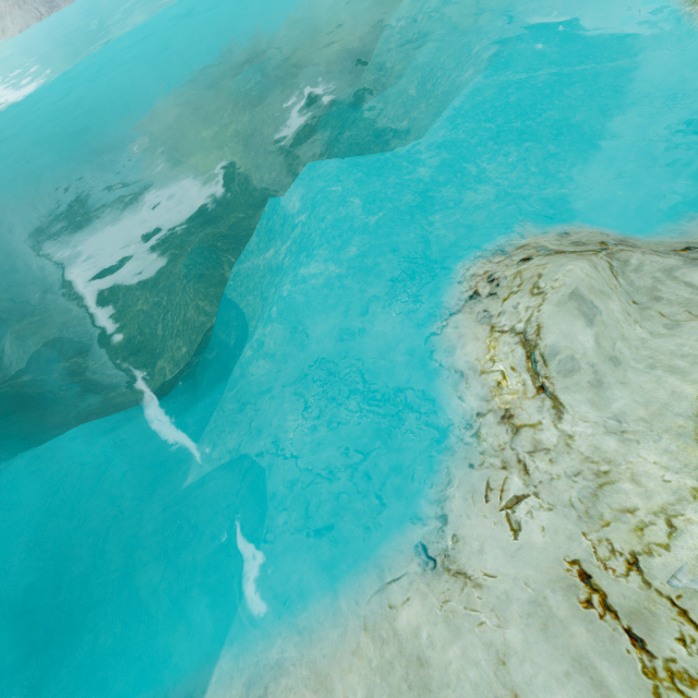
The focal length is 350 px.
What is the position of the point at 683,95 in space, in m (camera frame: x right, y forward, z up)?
(5.96, 6.22, 4.52)

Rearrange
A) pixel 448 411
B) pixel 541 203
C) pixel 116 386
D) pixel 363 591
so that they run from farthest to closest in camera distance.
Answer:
pixel 116 386, pixel 541 203, pixel 448 411, pixel 363 591

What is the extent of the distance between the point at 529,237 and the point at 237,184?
65.8 ft

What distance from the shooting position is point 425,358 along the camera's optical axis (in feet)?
16.0

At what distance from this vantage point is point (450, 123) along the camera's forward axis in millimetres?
7629

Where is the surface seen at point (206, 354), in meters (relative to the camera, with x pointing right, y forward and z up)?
(-4.01, 9.83, -0.17)

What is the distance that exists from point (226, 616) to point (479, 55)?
14499 mm

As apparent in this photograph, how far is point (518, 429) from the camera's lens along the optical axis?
377cm

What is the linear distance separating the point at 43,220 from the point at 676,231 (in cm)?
2800

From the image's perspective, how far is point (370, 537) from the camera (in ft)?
13.4

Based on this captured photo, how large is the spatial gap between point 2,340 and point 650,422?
2786cm

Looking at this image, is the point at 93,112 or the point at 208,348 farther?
the point at 93,112

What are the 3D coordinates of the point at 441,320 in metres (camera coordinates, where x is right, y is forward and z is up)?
(1.32, 4.99, 0.41)

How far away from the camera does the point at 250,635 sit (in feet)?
12.6

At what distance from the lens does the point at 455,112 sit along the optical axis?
779 cm

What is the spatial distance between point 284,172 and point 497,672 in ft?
70.1

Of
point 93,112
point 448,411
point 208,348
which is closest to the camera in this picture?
point 448,411

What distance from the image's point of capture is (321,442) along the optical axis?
15.9 feet

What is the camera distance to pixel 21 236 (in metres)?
21.0

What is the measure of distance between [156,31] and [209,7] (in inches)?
143

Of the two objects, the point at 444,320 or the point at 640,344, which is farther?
the point at 444,320

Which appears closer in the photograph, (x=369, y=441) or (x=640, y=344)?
(x=640, y=344)

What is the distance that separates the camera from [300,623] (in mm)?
3727
